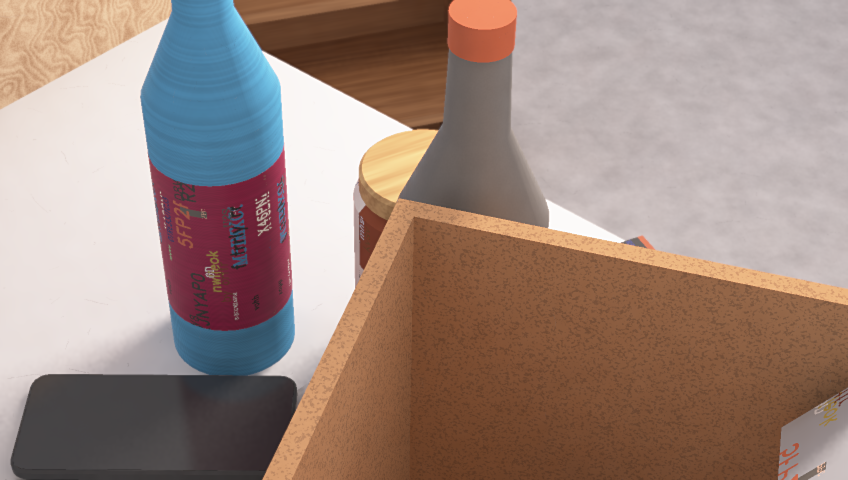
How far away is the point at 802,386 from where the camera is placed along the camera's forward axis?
64.2 cm

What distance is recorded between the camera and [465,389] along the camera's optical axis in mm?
708

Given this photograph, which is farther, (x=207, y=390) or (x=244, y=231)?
(x=207, y=390)

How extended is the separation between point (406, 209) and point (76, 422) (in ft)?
0.951

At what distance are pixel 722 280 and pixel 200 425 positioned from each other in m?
0.346

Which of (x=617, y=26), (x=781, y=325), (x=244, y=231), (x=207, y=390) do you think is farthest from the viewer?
(x=617, y=26)

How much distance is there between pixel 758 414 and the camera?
0.661 m

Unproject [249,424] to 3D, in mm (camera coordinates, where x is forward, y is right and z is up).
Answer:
(828, -101, -107)

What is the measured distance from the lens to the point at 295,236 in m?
0.967

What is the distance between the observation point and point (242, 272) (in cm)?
81.4

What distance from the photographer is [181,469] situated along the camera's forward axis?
802 millimetres

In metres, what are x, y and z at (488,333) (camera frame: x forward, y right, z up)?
(0.678, 0.031, -0.045)

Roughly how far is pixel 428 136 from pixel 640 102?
1.653 metres

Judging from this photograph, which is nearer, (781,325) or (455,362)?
(781,325)

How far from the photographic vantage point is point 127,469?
2.628ft

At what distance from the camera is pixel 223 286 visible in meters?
0.818

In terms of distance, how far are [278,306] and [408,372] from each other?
0.169 metres

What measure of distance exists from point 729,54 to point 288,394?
185.1cm

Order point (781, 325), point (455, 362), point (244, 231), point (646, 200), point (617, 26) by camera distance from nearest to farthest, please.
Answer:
point (781, 325) → point (455, 362) → point (244, 231) → point (646, 200) → point (617, 26)

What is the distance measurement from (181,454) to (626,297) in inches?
11.88

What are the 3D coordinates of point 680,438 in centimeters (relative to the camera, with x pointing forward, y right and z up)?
(68.6, 12.4, -9.6)

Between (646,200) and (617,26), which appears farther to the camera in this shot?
(617,26)

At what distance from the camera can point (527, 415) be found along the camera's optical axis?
2.319 feet
